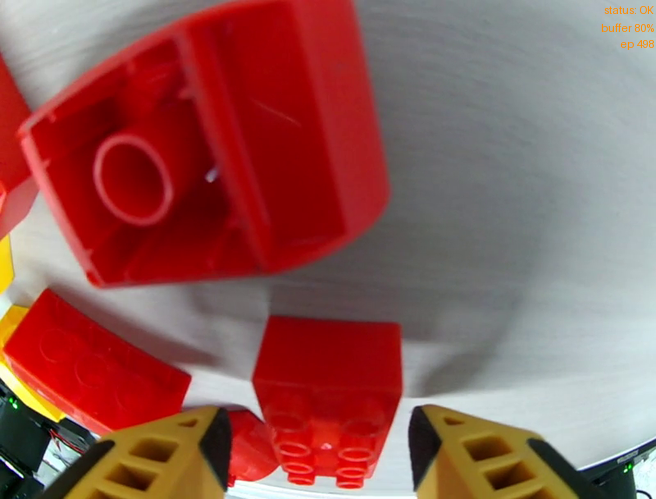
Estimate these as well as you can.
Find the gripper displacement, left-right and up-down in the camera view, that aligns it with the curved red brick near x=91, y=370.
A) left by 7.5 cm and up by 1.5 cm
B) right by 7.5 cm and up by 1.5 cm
A
